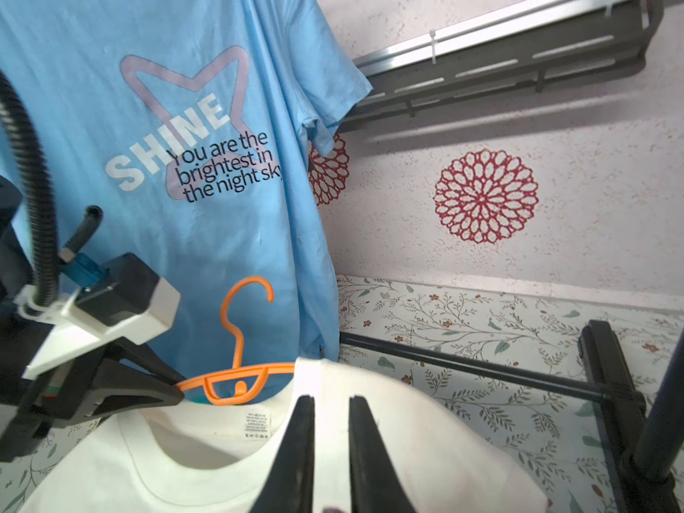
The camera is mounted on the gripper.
what is distance of pixel 73,489 to the camera
I need it in centimeters.
Answer:
21.7
Work out how far pixel 381,278 is from the camera's viewpoint. I need it in centimeters.
Answer:
72.7
What's the camera depth reading for pixel 271,474 in centimeters?
Answer:
6.4
How far does pixel 646,107 lie from the point of view of this shot in centimeters?
Answer:
39.4
What distance is pixel 316,97 from the camera at in centimeters?
Answer:
39.5
Depth of pixel 11,476 from the viewer in centimeters?
Answer:
44.8
Straight-line distance, pixel 73,489 to pixel 381,278 in centimeters?
Answer:
60.7
